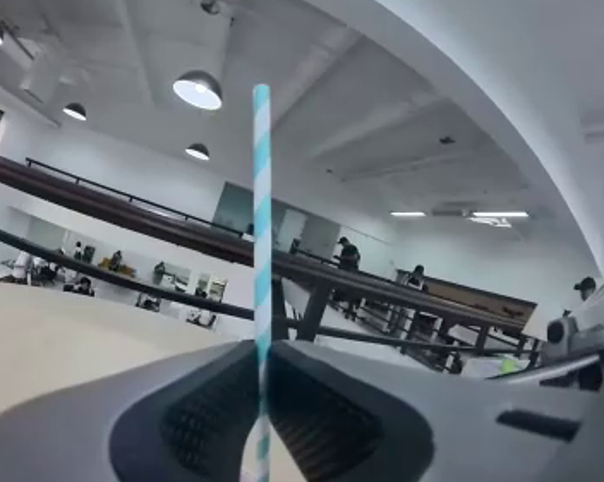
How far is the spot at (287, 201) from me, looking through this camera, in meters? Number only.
6.4
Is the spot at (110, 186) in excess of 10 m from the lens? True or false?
False.
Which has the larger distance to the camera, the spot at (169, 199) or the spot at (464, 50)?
spot at (169, 199)
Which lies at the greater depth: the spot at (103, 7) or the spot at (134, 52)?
spot at (134, 52)
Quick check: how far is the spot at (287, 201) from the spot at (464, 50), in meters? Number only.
5.4
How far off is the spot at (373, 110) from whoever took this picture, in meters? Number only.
4.1
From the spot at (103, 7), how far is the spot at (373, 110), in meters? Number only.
4.5
